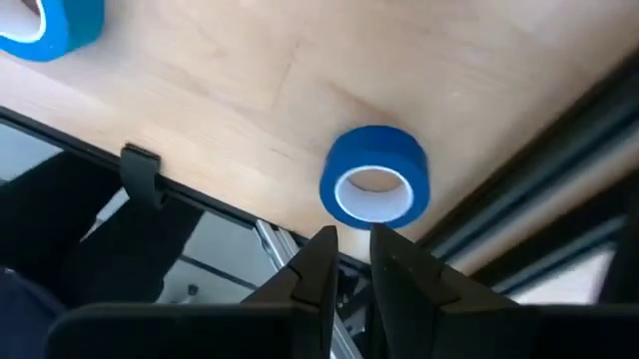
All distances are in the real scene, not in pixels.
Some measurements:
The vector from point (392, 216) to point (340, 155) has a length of 47 mm.
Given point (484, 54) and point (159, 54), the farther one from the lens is point (159, 54).
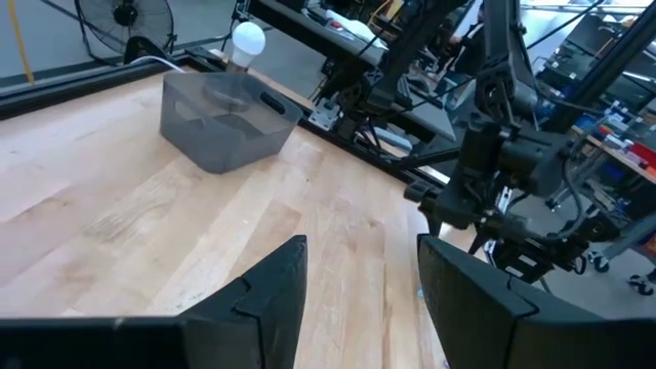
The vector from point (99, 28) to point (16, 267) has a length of 2516 mm.
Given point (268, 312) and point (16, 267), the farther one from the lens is point (16, 267).
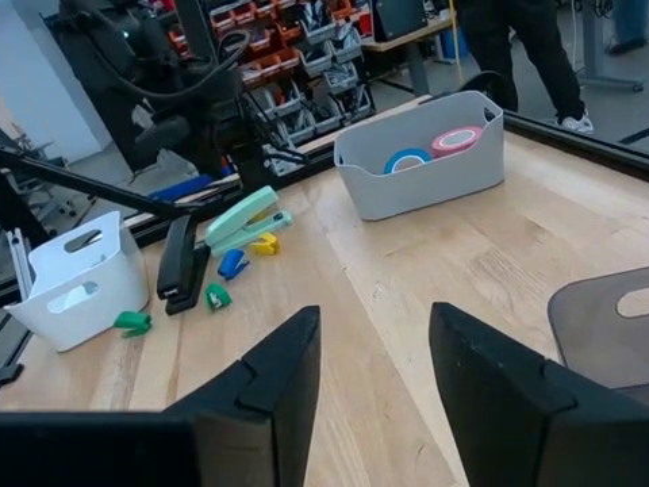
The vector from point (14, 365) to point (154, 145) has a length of 324 mm.
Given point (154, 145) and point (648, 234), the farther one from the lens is point (154, 145).
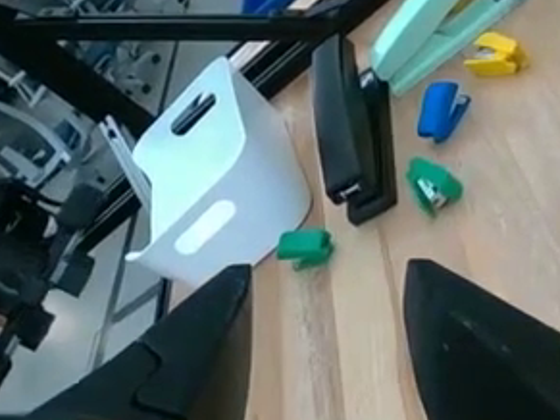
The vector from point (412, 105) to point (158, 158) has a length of 263 mm.
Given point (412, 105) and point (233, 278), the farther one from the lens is point (412, 105).
